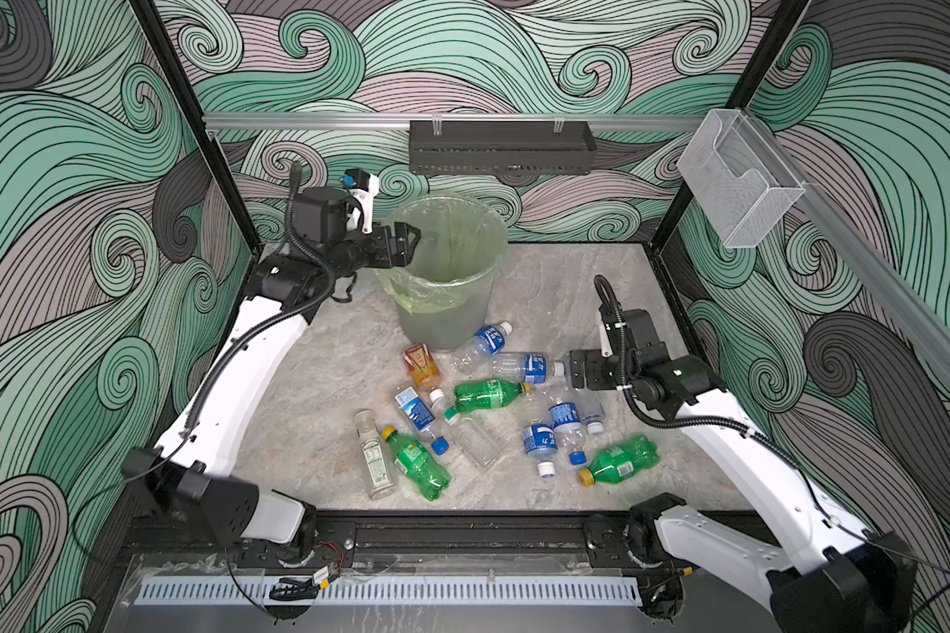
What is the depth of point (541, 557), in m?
0.737
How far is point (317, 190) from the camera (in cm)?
54.6
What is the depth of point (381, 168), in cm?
108.6
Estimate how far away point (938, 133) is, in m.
0.575
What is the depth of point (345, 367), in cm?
98.8
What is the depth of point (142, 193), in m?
0.813
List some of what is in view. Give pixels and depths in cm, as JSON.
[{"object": "orange juice bottle", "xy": [417, 357], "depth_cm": 93.4}, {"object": "black base rail", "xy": [449, 541], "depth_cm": 76.5}, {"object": "white slotted cable duct", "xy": [332, 590], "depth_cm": 71.1}, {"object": "clear empty bottle white cap", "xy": [473, 445], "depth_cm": 86.5}]
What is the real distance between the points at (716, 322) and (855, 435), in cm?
36.6
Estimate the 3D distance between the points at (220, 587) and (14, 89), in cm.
81.3
